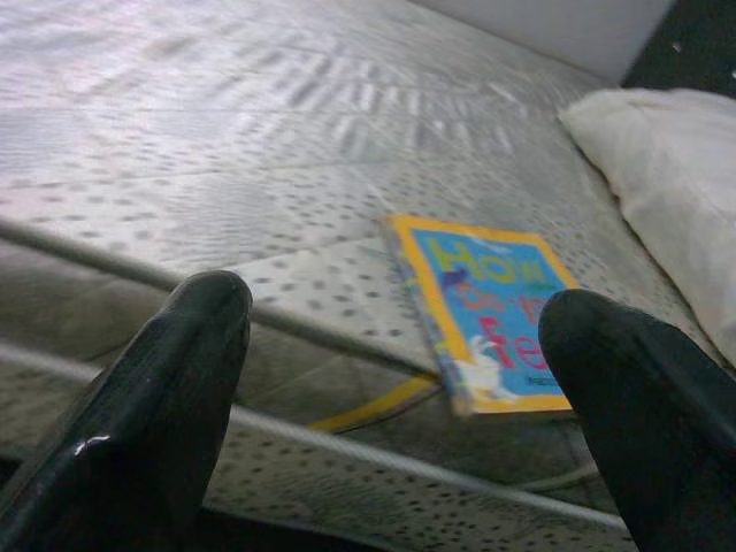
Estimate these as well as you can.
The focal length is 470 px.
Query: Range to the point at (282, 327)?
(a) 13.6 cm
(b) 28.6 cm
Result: b
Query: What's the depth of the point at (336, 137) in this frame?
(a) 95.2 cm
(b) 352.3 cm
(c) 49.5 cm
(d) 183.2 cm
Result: c
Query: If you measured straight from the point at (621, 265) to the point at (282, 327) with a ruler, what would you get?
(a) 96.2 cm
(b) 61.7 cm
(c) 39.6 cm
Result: c
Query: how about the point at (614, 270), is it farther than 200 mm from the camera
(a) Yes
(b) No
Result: a
